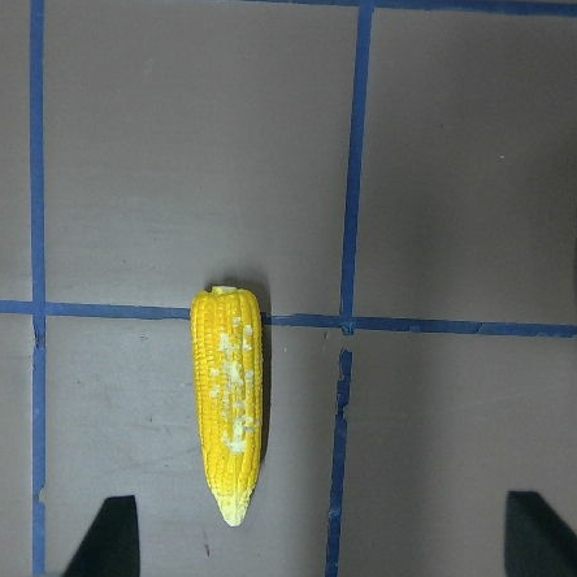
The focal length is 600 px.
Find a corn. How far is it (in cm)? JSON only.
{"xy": [228, 348], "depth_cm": 42.0}
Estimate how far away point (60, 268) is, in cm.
46.0
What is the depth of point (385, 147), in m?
0.447
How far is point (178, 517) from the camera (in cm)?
48.7
